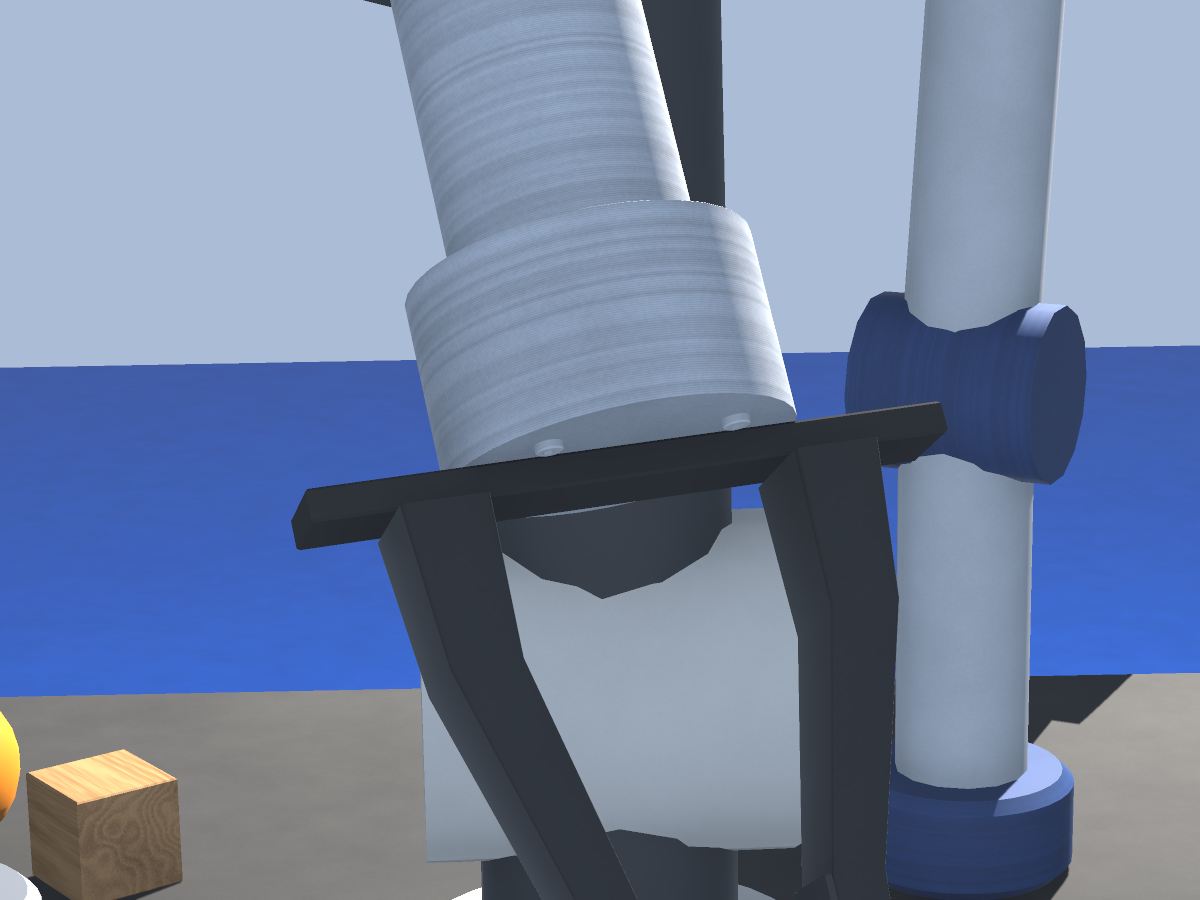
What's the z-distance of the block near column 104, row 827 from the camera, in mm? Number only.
963
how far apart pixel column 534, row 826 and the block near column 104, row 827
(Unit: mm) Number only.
517
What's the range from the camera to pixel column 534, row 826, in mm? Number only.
474
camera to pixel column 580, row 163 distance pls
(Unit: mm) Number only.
500
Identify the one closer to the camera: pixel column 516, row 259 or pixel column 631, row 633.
pixel column 516, row 259
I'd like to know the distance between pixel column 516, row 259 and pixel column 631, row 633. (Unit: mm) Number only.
305
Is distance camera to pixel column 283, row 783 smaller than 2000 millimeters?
Yes
